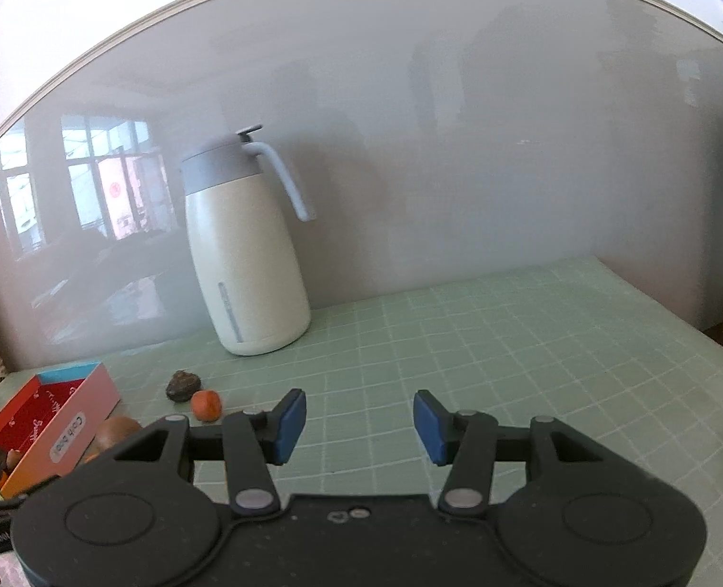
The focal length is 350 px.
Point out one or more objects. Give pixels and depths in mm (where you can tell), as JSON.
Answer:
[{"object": "box", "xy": [54, 419]}, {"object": "gridded green mat", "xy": [511, 352], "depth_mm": 331}]

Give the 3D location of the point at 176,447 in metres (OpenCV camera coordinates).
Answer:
(-0.044, 0.036, 0.070)

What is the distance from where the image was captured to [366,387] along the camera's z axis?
32.9 cm

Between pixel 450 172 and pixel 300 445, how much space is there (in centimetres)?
41.0

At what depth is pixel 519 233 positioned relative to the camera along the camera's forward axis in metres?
0.515

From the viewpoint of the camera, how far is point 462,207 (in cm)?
50.1

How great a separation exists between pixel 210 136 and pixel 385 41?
0.947 ft

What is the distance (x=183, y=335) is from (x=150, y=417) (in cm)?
24.0

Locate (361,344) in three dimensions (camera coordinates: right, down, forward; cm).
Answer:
(0.1, 5.9, 40.6)

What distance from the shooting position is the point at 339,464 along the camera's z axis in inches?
9.59

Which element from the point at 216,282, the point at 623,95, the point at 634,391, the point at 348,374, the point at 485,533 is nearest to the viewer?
the point at 485,533

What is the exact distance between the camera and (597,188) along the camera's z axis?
0.489m

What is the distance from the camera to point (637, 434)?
189 millimetres

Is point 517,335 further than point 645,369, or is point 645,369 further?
point 517,335

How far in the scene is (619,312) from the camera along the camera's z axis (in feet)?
1.135

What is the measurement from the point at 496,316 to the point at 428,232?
0.172 m

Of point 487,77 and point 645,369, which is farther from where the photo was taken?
point 487,77

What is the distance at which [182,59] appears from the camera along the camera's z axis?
1.332 feet
